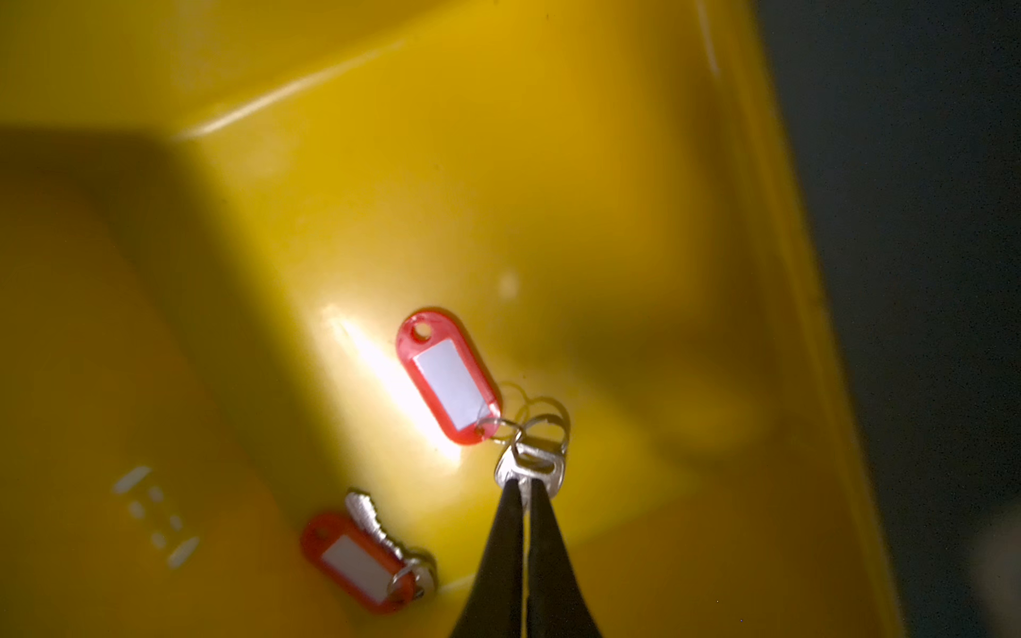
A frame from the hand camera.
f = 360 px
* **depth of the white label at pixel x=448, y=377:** 12.2cm
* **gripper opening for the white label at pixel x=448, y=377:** 1.3cm
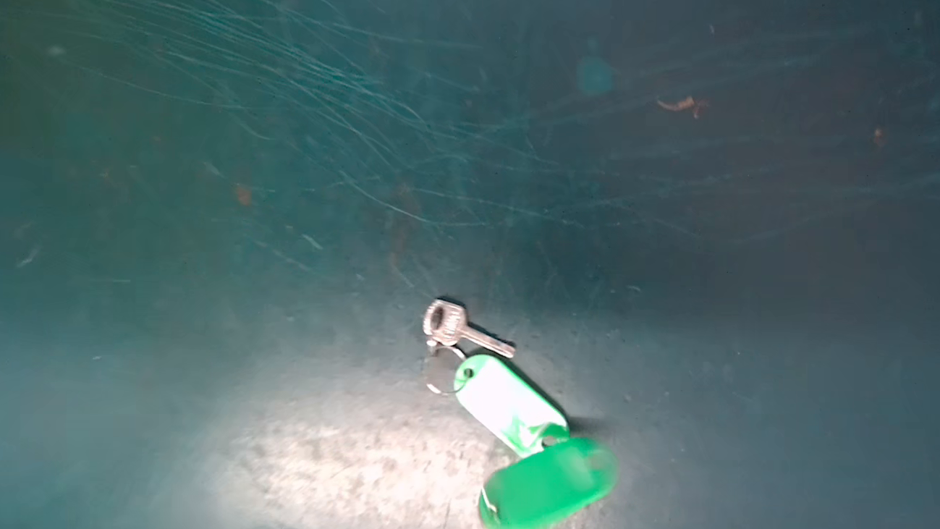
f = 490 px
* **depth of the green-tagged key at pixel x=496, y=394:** 18.7cm
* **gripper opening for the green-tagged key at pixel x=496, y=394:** 2.3cm
